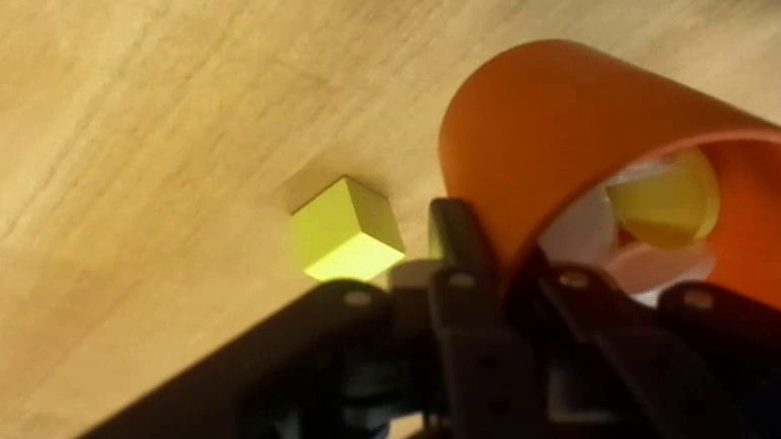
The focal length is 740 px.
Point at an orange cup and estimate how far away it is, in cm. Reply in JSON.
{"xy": [560, 115], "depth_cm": 15.5}
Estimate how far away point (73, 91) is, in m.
0.259
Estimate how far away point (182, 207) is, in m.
0.313
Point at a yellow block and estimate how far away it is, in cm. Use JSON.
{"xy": [348, 241], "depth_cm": 30.0}
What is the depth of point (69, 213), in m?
0.308
